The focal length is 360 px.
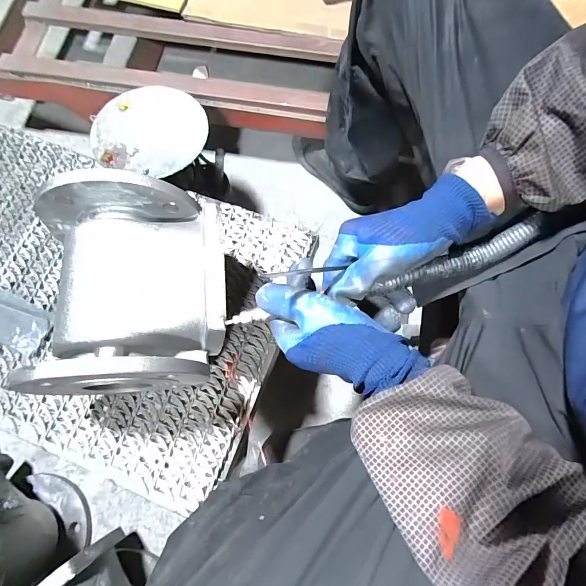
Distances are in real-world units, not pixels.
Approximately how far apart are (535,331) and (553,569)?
156 millimetres

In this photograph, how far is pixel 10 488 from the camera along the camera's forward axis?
526 millimetres

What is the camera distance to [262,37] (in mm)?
746

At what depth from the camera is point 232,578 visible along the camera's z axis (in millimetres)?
227

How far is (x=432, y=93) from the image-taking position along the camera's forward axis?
1.171 feet

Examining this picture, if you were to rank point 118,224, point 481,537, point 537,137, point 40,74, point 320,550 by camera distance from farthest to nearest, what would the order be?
1. point 40,74
2. point 118,224
3. point 537,137
4. point 320,550
5. point 481,537

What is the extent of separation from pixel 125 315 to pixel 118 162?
0.946 feet

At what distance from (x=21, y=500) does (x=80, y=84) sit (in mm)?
730

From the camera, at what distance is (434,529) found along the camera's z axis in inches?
9.13

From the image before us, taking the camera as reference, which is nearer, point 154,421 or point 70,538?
point 154,421

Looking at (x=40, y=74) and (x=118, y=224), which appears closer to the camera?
(x=118, y=224)

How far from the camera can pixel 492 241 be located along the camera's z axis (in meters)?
0.322

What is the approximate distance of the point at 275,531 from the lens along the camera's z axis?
0.250 metres

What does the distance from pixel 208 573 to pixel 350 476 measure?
0.373 ft

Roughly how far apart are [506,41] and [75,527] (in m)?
0.830

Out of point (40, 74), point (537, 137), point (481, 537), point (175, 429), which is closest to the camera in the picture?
point (481, 537)

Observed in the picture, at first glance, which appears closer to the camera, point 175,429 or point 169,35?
point 175,429

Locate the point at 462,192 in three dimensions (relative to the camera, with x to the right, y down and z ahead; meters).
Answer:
(0.134, -0.080, 0.287)

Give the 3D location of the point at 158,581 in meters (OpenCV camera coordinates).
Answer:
(-0.092, 0.197, 0.248)

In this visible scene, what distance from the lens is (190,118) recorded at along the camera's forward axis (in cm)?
53.9

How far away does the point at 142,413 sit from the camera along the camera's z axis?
448 mm

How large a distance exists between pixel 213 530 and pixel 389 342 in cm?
19.5

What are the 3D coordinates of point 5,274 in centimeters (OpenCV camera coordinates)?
(-39.8, -2.5, 50.2)
